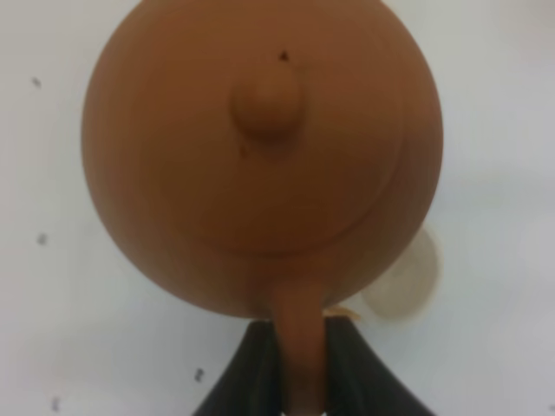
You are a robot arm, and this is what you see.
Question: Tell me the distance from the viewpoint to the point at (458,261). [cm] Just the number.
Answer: 30.5

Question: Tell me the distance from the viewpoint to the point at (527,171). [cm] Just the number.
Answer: 31.2

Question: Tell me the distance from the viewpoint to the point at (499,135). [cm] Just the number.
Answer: 29.7

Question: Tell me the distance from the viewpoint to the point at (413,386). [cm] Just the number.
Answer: 31.0

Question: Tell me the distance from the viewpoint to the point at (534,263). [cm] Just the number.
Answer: 33.1

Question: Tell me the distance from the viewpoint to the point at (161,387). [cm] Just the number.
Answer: 24.1

